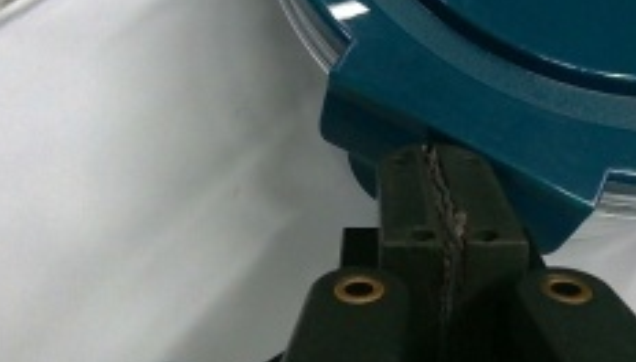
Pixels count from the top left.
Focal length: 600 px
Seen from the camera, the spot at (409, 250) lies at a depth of 7.3 centimetres.
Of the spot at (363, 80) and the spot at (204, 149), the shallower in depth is the spot at (363, 80).
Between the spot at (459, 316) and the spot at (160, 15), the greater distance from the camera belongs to the spot at (160, 15).
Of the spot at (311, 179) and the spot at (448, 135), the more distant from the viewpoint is the spot at (311, 179).
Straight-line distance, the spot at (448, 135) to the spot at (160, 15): 13.0 centimetres.
